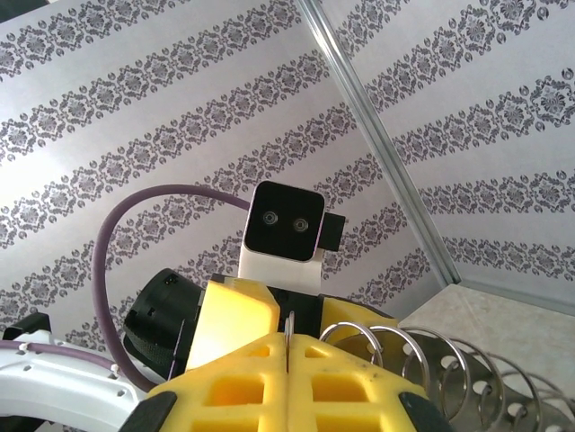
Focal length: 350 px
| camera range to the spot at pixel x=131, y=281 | 72.4 centimeters |
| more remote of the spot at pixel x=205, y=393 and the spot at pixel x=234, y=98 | the spot at pixel x=234, y=98 |
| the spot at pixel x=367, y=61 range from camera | 74.9 centimeters |
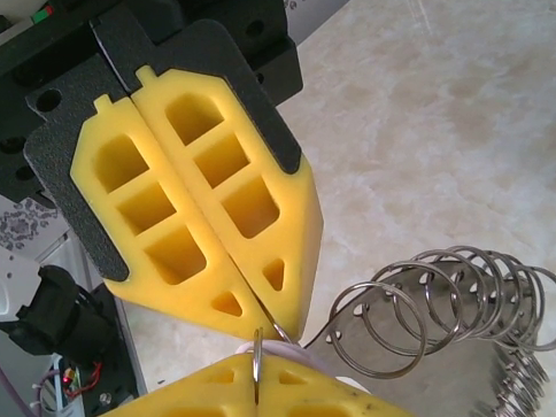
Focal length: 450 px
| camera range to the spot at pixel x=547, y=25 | 52.6 centimeters |
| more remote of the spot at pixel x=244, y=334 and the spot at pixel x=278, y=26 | the spot at pixel x=278, y=26 |
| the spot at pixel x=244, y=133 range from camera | 9.6 centimeters |
